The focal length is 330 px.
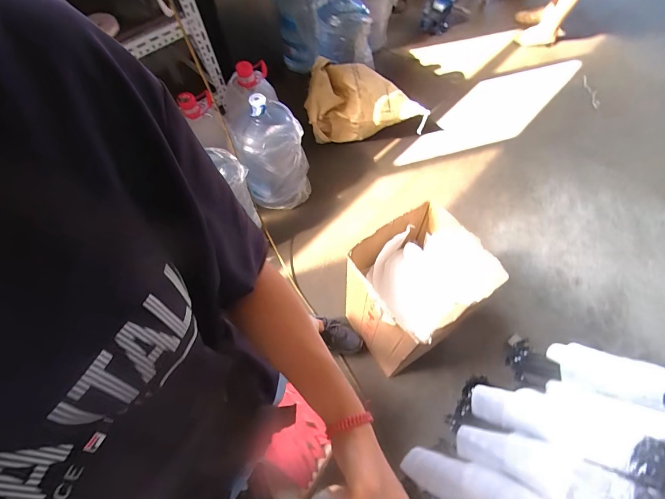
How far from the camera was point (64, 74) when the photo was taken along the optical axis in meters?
0.150

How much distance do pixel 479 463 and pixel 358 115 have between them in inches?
52.66

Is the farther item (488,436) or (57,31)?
(488,436)

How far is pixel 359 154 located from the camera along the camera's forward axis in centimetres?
163.5

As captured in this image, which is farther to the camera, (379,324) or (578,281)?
(578,281)

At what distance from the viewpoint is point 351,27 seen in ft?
4.670

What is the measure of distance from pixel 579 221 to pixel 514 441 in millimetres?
1354

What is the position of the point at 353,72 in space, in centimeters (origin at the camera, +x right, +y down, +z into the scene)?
(8.9, -76.3, 143.8)

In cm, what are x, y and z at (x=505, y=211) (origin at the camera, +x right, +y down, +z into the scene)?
(77.0, -17.1, 148.5)

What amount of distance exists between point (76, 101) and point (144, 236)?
0.070 m

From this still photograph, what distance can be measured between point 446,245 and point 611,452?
0.547 metres

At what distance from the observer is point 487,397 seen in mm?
550

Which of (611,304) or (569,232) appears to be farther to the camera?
(569,232)

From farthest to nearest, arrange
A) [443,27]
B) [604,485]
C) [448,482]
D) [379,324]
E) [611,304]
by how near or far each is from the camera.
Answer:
[443,27] → [611,304] → [379,324] → [448,482] → [604,485]

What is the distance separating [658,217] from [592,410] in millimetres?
1510

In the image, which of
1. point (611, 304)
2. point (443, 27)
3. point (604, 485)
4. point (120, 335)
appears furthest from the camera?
point (443, 27)

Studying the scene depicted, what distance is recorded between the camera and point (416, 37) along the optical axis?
1.811 metres

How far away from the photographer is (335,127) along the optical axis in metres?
1.562

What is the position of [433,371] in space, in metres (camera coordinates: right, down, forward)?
(0.364, 0.440, 1.205)

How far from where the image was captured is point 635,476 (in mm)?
368

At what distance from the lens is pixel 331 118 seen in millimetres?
1528

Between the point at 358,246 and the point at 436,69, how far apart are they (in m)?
1.447

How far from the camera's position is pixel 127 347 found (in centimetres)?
17.8
